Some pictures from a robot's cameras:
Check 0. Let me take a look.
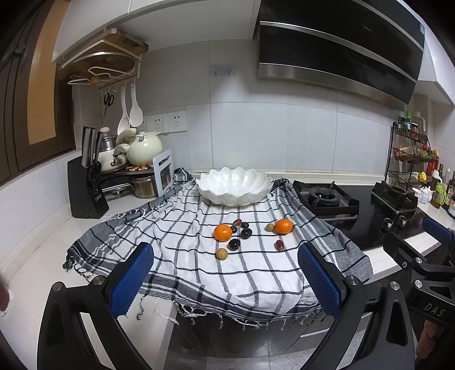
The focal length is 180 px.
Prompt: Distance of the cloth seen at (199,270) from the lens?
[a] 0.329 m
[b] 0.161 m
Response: a

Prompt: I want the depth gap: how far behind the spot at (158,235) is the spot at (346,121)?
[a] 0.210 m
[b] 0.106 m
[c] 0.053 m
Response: a

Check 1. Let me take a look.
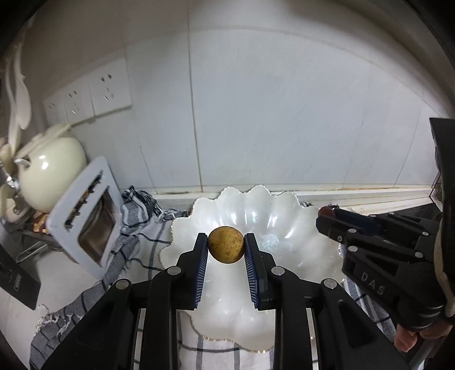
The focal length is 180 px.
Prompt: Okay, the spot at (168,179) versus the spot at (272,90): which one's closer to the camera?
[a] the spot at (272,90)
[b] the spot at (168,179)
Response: a

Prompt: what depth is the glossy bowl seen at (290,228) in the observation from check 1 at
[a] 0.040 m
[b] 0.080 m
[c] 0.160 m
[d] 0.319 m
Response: d

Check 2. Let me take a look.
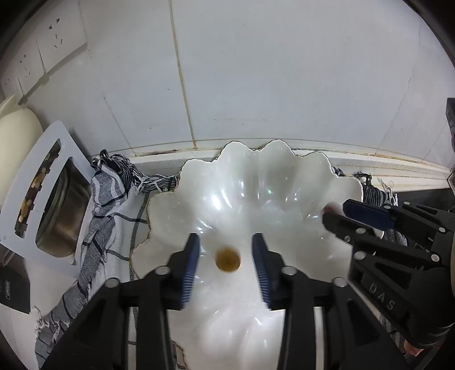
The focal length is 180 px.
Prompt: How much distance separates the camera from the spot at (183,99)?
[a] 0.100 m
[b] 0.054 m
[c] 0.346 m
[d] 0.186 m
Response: d

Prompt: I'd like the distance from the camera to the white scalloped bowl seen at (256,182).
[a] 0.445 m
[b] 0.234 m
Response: b

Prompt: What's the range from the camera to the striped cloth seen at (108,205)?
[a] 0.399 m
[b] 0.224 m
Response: b

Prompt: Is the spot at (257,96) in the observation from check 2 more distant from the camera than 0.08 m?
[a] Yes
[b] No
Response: a

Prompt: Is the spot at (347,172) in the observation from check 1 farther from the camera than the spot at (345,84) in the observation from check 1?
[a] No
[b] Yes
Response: b

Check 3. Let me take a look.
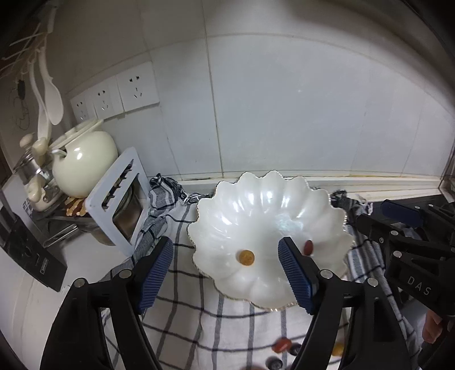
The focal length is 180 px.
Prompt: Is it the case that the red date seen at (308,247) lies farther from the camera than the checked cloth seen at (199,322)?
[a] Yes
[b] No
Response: a

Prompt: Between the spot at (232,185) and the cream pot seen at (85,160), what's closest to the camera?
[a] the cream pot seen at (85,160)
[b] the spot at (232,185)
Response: a

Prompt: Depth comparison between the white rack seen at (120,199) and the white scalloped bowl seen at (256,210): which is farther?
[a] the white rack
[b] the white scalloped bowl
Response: b

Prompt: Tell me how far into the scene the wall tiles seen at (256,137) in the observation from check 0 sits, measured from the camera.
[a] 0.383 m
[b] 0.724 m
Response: b

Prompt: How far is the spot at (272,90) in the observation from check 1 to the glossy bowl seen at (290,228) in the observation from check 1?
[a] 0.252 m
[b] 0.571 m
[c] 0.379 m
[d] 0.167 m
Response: a

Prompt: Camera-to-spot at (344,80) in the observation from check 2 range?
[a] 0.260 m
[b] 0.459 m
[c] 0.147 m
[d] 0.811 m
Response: c

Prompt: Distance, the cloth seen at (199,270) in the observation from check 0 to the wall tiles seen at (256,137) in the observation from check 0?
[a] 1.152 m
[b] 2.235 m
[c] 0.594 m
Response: c

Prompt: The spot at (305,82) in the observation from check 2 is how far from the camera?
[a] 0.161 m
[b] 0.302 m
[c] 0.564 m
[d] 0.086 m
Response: a

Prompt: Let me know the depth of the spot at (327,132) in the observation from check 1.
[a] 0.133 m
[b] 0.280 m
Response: b

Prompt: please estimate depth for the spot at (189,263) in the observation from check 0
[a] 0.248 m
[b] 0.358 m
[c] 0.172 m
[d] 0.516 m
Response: b

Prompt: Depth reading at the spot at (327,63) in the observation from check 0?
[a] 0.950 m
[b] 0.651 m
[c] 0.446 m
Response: c

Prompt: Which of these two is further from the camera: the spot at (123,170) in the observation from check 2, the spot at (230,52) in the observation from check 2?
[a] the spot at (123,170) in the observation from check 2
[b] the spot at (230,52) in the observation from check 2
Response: a

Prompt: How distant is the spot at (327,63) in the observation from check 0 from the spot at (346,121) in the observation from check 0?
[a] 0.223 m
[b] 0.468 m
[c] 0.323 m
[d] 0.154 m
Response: c

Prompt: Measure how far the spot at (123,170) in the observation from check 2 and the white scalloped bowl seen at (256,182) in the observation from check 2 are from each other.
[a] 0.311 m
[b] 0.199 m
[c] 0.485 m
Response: b

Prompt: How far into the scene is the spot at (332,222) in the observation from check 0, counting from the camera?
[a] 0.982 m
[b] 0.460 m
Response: b

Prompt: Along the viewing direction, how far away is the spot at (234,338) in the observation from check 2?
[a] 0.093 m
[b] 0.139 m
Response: b

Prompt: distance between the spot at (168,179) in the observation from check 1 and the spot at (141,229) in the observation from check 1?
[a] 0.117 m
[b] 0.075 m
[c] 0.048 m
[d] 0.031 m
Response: a

